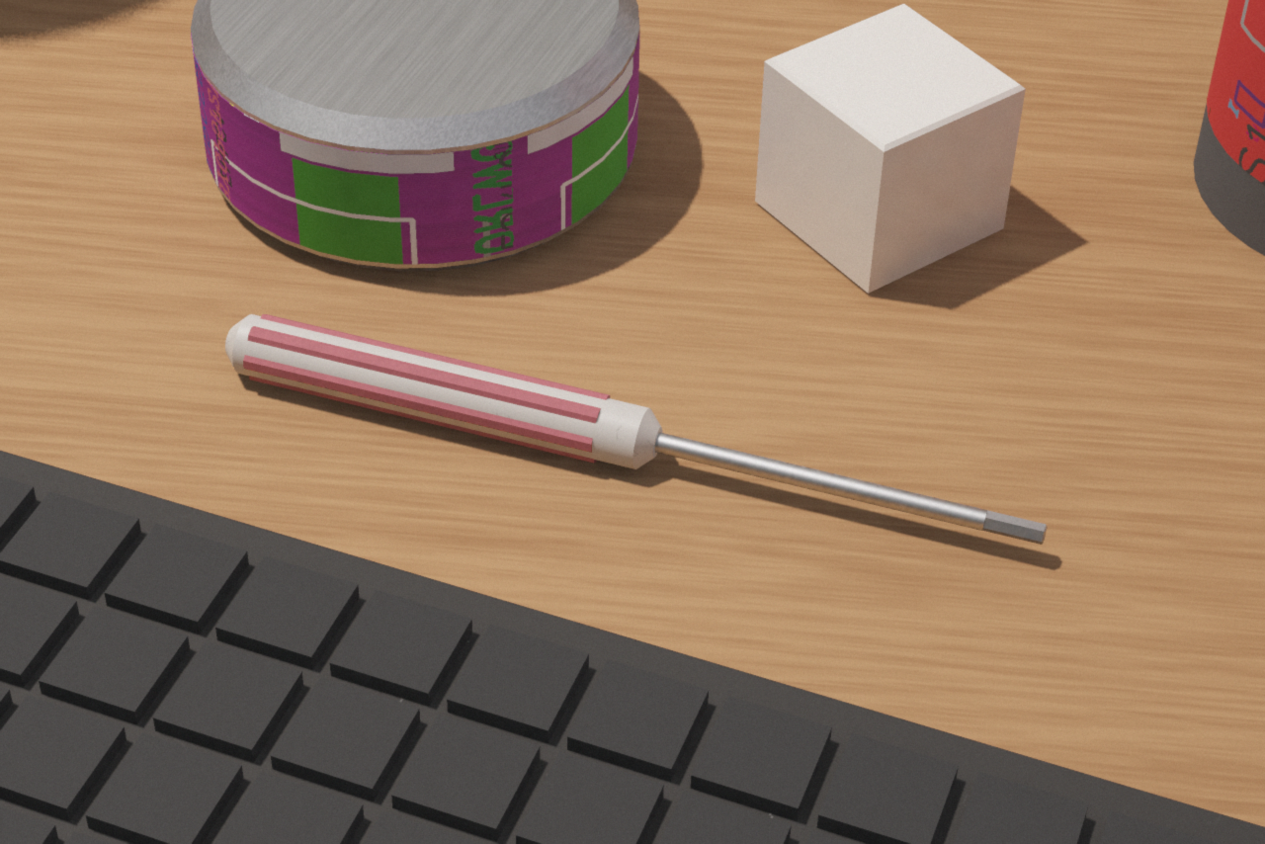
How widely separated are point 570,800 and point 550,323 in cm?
12.4

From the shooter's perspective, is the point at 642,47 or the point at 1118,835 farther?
the point at 642,47

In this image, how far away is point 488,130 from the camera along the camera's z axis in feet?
1.409

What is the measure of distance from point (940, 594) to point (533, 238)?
109mm

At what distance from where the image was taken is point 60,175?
18.53 inches

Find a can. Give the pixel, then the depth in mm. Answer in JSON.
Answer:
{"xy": [417, 122], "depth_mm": 427}

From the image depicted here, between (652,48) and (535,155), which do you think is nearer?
(535,155)

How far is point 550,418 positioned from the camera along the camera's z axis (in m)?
0.408

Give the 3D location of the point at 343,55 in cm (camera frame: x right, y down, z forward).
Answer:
(-5.3, -6.7, 44.1)

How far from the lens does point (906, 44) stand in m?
0.449

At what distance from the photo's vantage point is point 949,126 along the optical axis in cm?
43.3

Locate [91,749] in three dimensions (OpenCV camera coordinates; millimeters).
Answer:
(-77, 47, 344)

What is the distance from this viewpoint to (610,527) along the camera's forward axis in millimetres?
403

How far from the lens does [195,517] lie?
1.256ft

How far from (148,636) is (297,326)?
0.263 feet

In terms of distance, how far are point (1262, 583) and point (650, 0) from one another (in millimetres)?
198

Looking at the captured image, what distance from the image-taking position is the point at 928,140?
43.2 centimetres

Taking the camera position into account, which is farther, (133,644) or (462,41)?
(462,41)
